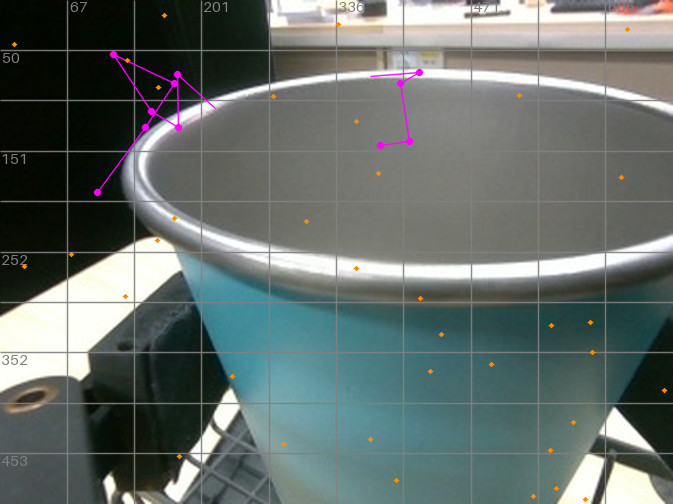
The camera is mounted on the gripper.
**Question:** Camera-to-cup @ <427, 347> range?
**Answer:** 4.5 centimeters

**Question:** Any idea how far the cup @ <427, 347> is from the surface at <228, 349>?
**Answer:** 3.1 centimeters

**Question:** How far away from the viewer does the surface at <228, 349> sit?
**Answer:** 6.4 centimeters

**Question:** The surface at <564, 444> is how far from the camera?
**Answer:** 6.2 centimeters

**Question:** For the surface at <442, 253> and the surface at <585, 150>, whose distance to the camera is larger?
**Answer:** The surface at <442, 253>

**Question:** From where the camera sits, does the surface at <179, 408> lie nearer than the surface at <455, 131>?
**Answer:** Yes

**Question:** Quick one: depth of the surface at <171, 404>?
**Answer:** 7.2 centimeters

